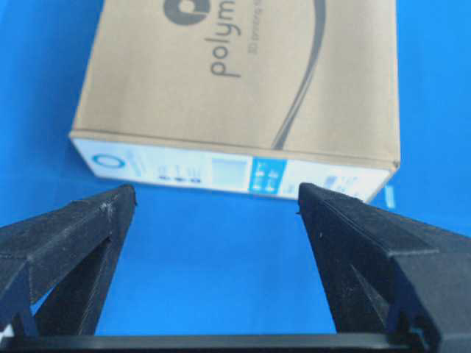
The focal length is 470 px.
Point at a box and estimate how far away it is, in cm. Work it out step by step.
Position in the image: (243, 96)
Edge pixels: (79, 100), (398, 100)
Span in the image = 398 - 79 = 319 px
True span ≈ 19.9 cm
Distance from the camera = focal length × true span / span in the image = 470 × 19.9 / 319 = 29.3 cm
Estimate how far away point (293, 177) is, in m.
0.30
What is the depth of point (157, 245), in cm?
33.3
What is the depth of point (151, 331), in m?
0.31
